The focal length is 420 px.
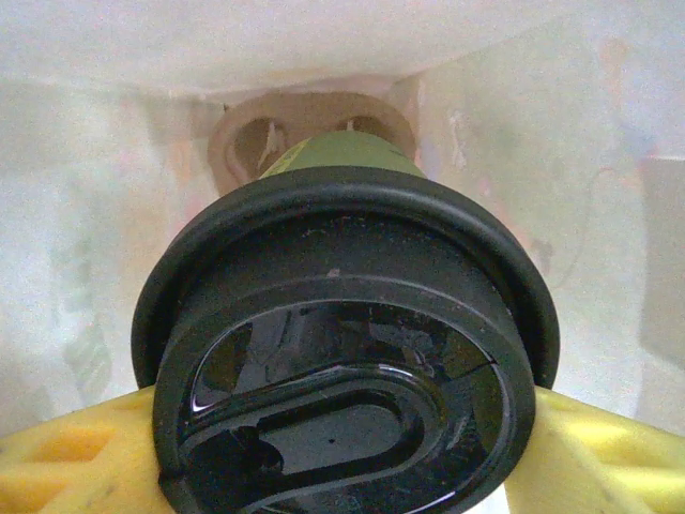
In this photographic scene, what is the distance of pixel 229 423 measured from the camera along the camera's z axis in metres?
0.075

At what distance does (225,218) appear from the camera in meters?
0.074

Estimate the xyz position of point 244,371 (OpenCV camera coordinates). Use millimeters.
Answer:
(-17, 20, 74)

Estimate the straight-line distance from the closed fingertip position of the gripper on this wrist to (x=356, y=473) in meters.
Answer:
0.015

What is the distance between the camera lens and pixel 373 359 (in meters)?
0.073

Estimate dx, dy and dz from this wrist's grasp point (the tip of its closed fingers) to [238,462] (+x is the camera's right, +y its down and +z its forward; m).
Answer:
(-0.021, 0.006, -0.012)

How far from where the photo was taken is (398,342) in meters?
0.072

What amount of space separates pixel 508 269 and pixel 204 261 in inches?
2.26

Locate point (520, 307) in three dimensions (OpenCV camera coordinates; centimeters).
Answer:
(3.7, 1.0, 8.5)

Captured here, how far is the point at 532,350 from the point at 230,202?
0.225 feet

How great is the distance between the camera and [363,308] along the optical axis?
0.070 meters

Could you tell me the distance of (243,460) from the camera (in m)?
0.082

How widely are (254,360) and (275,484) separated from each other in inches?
1.12

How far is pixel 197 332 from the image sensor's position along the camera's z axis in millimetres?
67

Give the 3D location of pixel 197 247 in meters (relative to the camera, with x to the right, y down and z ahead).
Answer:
(-0.026, -0.002, 0.076)

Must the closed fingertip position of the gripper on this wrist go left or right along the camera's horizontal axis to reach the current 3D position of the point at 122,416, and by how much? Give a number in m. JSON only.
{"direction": "left", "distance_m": 0.041}

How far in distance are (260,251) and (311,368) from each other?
22mm

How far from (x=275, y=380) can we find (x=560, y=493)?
5.1 centimetres

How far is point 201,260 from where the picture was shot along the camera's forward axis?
0.078 meters

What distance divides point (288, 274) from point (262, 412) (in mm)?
27

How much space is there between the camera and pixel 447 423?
78 millimetres
